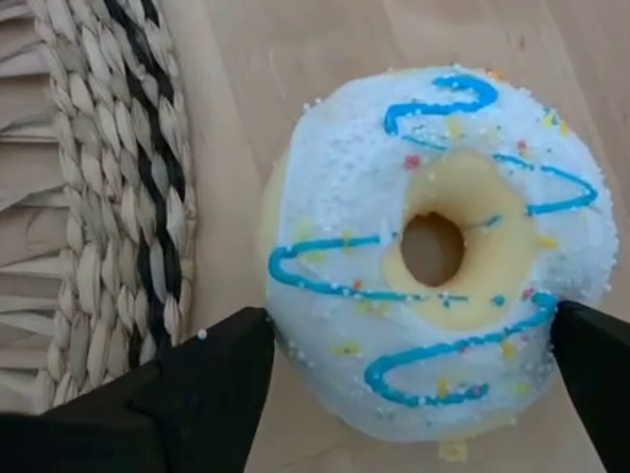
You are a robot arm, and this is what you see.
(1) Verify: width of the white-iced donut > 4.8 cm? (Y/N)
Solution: Y
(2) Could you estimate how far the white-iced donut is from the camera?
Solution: I'd say 8.9 cm.
